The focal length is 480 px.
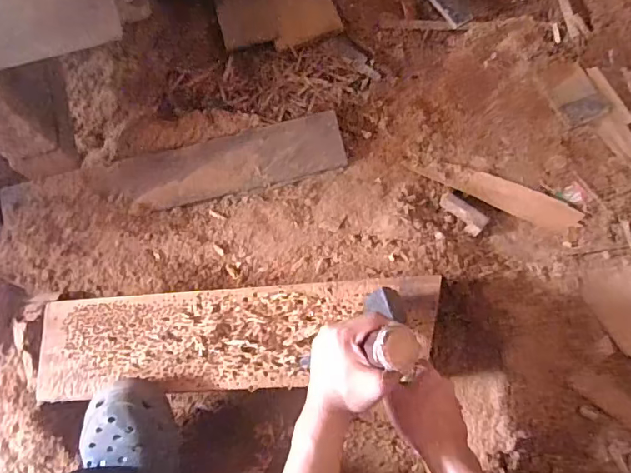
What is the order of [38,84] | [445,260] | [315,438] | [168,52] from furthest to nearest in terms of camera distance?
1. [168,52]
2. [445,260]
3. [38,84]
4. [315,438]

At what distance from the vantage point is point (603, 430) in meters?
0.652

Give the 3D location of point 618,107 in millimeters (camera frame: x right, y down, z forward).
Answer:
(458, -195, 740)

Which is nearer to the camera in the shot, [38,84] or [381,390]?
[381,390]

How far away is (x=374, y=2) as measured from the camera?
79.6 cm

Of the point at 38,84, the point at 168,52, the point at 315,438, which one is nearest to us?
the point at 315,438

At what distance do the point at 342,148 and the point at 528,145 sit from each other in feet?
0.930

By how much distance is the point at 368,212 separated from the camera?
0.687 m

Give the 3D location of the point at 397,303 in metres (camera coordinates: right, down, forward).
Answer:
(0.089, 0.074, 0.533)

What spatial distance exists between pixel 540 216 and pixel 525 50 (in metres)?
0.291

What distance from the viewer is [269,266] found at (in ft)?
2.158

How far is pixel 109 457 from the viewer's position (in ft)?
1.740

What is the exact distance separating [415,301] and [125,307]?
1.199 feet

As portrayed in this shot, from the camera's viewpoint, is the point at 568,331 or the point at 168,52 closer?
the point at 568,331

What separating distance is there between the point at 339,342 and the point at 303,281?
217mm

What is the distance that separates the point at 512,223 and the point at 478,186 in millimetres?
72

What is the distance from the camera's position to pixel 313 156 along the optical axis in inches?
27.29

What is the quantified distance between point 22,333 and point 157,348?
0.196 m

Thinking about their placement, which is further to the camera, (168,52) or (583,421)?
(168,52)

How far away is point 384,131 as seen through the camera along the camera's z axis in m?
0.728

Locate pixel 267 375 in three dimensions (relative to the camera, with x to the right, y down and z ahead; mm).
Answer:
(-58, 169, 584)

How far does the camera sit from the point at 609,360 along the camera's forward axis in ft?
2.179

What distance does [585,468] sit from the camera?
2.105 feet
